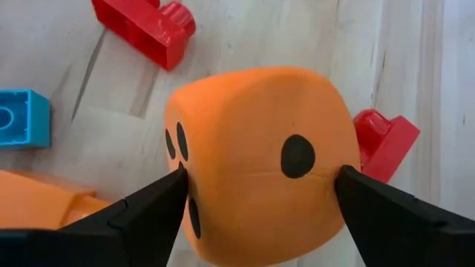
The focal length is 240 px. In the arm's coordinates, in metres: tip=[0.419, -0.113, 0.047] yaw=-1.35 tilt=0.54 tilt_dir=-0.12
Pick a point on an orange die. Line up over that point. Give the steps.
Orange die: pixel (255, 160)
Where the gripper would land: (261, 177)
Error right in the image ≈ -0.009 m
Error up in the image ≈ 0.007 m
Image right, in the arm's axes = (cos(yaw), sin(yaw)) = (cos(-1.35), sin(-1.35)) = (0.219, -0.976)
Image up, in the arm's axes = (-sin(yaw), cos(yaw)) = (0.976, 0.219)
Move = error right * image right + error up * image up = -0.009 * (0.219, -0.976) + 0.007 * (0.976, 0.219) = (0.005, 0.010) m
New position = tip + move = (0.419, -0.113) + (0.005, 0.010) = (0.424, -0.103) m
Distance to move = sqrt(0.005^2 + 0.010^2) = 0.011 m
Lined up to begin with (within 0.02 m)? 0.011 < 0.02, so yes
